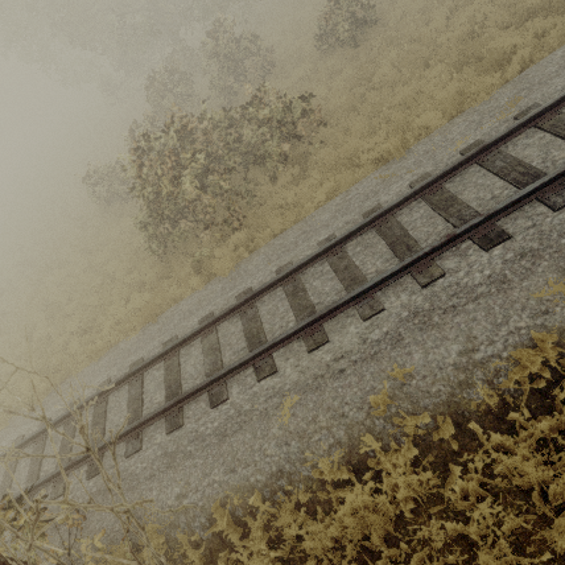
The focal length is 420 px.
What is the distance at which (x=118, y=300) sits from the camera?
12.9 m

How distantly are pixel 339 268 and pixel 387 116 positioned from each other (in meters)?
5.83

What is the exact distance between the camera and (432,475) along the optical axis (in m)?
5.56

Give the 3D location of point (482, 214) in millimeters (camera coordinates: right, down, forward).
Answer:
(3046, -1018, 6982)

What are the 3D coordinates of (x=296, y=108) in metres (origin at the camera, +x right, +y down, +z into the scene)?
(0.31, -4.70, 12.03)

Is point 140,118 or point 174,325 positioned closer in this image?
point 174,325

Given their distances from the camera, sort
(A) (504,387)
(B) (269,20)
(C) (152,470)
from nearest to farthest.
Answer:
(A) (504,387) → (C) (152,470) → (B) (269,20)

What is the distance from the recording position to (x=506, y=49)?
1031 cm

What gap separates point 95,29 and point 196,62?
6056 millimetres

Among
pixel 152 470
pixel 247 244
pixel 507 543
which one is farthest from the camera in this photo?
pixel 247 244

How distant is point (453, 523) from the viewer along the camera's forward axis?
4984 millimetres

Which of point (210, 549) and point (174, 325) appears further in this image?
point (174, 325)

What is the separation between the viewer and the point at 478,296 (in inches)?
255

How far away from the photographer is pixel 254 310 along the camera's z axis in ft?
28.1

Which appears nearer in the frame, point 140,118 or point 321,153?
point 321,153

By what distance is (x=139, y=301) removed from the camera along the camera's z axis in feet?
38.7

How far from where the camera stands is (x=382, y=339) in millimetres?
6730

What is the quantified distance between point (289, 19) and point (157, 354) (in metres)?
21.2

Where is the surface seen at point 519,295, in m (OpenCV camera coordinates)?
(3.23, 0.20, 6.20)

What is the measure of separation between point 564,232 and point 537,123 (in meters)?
2.60

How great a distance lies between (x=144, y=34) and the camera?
882 inches

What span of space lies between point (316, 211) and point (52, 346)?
9680mm
